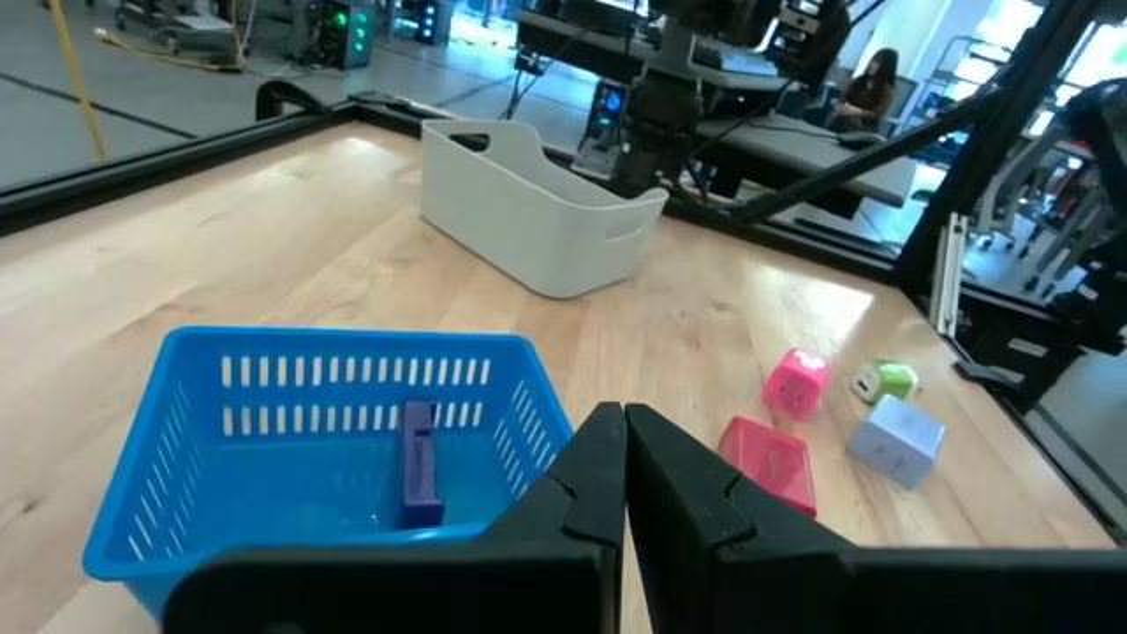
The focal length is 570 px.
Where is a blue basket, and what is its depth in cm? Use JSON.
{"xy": [259, 460], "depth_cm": 25.2}
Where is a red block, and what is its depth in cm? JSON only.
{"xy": [765, 451], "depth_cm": 31.3}
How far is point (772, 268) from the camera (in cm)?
65.3
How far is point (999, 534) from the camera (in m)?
0.35
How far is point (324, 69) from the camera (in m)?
4.21
